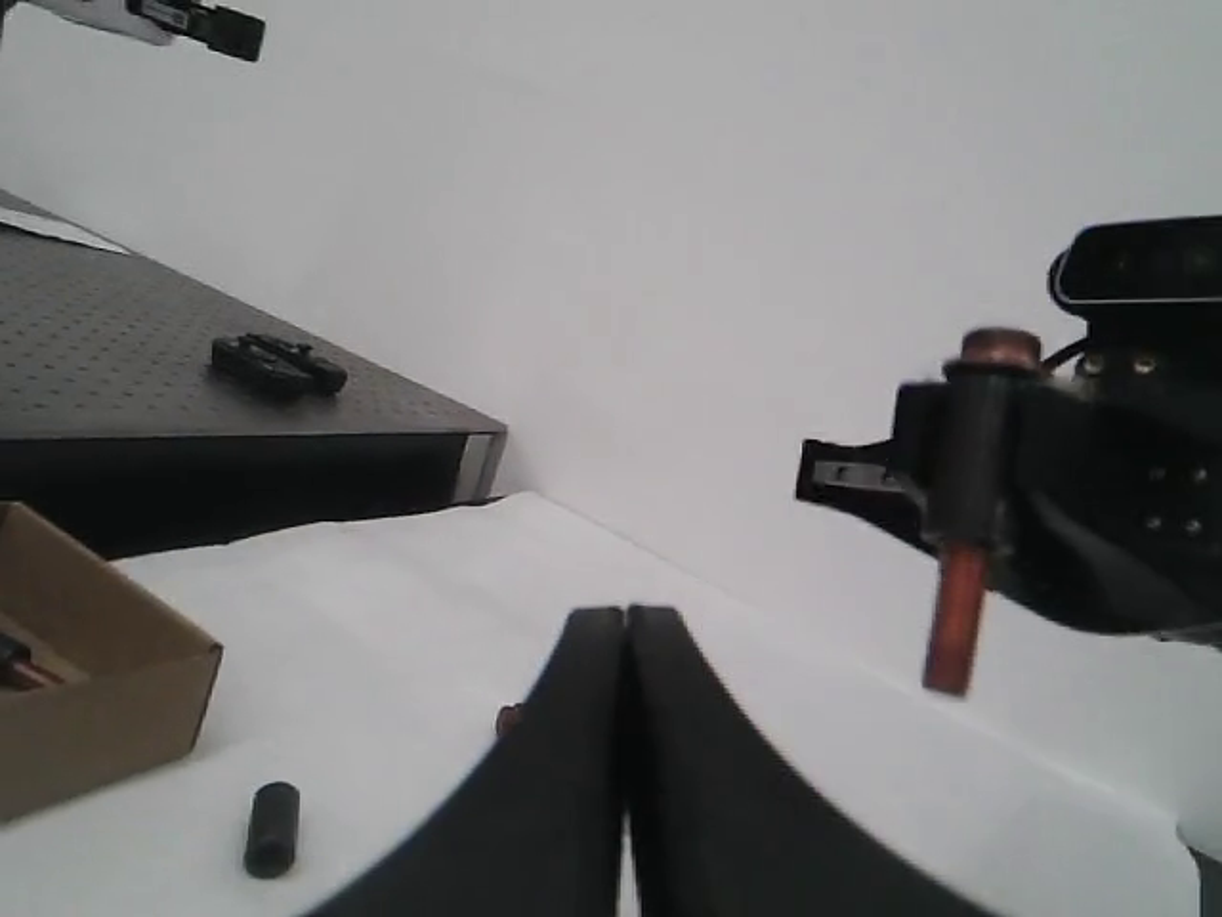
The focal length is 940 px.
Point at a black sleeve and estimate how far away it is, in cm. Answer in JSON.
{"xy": [273, 830], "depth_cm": 35.4}
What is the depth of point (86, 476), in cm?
56.0
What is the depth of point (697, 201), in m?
0.86
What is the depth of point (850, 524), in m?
0.80
